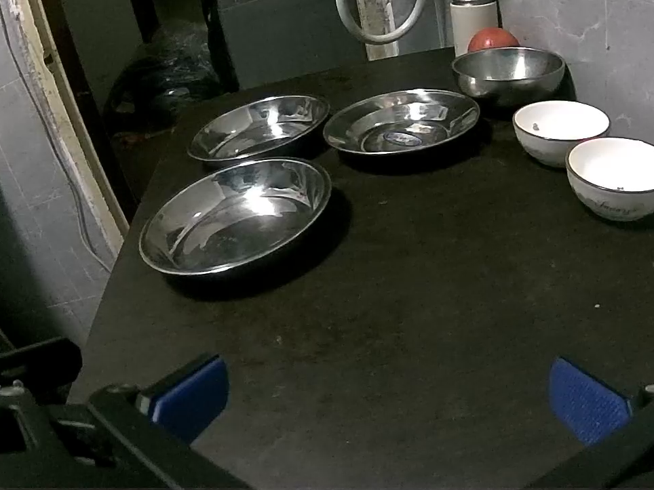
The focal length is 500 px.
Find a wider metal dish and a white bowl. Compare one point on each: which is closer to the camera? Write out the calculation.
Wider metal dish: at (414, 120), depth ≈ 53.9 cm
White bowl: at (610, 166), depth ≈ 37.8 cm
Compare the depths: 37.8 < 53.9
Answer: white bowl
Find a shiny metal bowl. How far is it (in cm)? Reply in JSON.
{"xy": [245, 211], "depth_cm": 43.0}
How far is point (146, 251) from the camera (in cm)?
36.0
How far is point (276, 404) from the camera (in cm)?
27.0
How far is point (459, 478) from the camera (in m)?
0.22
